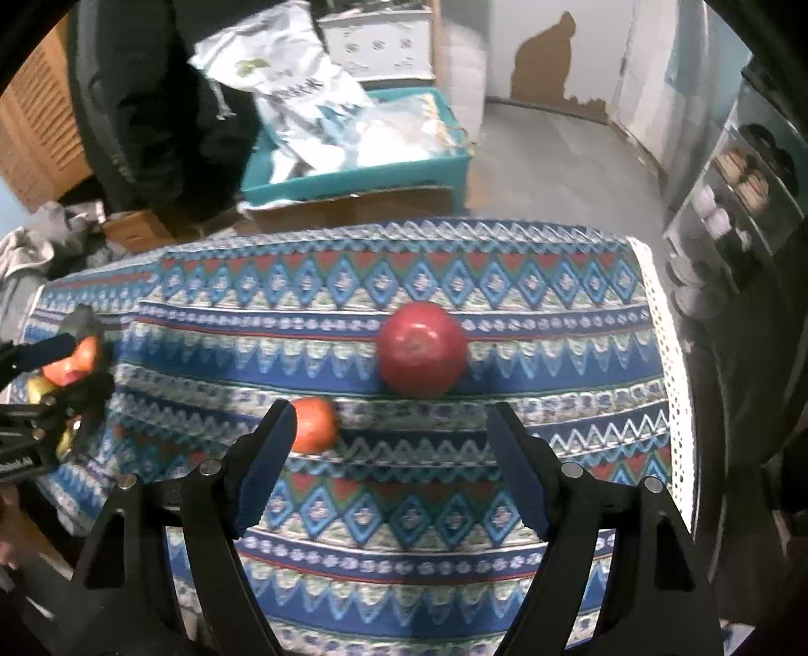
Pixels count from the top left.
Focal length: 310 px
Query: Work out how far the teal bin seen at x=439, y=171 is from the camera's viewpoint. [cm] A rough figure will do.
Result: 41 cm
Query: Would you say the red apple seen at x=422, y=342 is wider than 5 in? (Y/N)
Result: N
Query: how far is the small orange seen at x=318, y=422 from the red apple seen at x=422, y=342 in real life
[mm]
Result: 93 mm
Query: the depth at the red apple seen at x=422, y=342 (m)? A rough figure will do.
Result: 0.21 m
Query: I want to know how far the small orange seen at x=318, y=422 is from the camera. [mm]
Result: 210 mm
